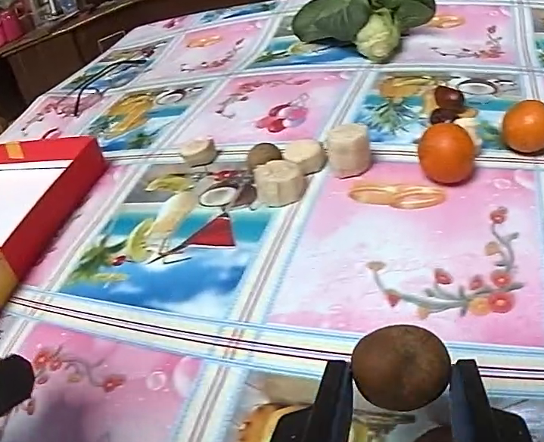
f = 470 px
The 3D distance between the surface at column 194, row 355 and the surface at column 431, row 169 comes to 15.4 centimeters.
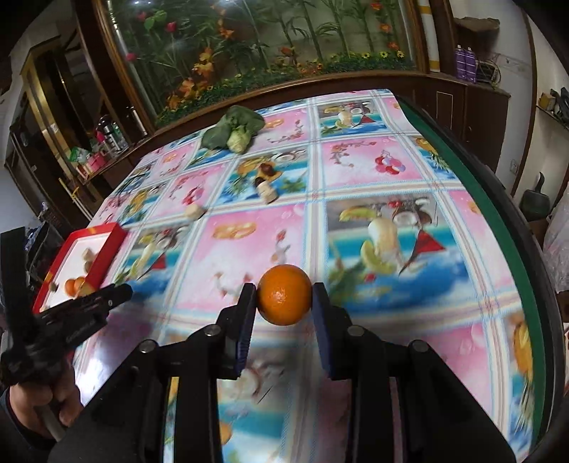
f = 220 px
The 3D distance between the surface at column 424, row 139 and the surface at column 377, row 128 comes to 8.8 centimeters.
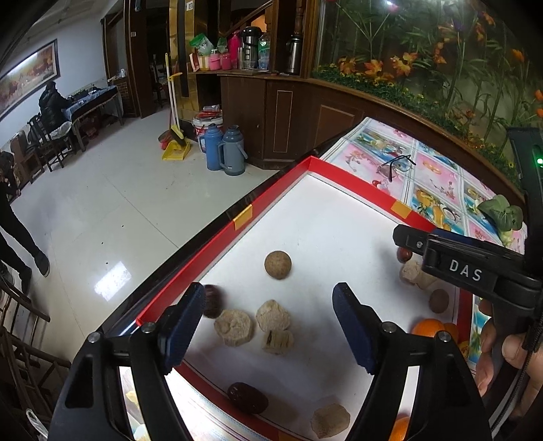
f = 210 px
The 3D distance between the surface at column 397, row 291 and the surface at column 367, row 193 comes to 12.4 centimeters.
